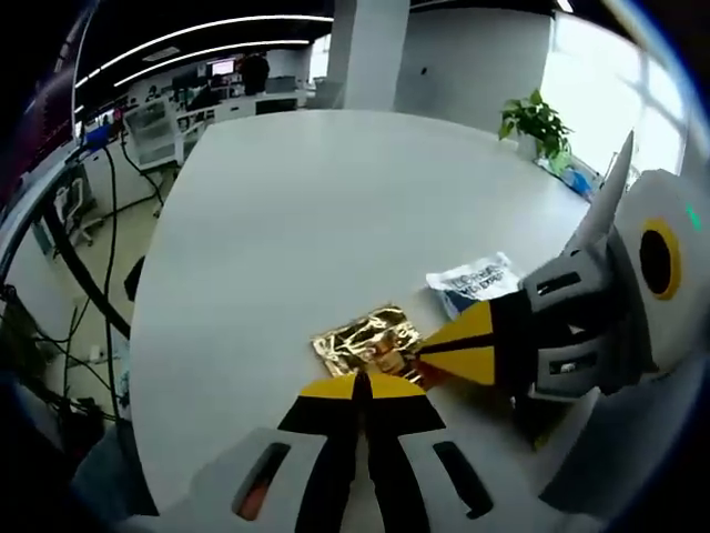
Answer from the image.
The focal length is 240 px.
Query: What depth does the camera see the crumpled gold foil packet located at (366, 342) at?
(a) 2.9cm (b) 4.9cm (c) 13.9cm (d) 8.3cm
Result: (c)
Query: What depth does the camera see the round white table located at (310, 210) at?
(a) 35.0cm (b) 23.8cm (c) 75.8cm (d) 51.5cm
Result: (b)
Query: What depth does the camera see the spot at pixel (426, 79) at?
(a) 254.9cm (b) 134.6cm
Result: (a)
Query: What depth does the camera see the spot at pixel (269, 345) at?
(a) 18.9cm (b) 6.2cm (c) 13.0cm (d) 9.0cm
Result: (c)
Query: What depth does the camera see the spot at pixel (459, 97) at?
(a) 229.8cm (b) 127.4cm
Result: (a)
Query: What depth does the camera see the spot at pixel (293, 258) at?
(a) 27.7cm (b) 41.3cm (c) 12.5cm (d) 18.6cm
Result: (d)
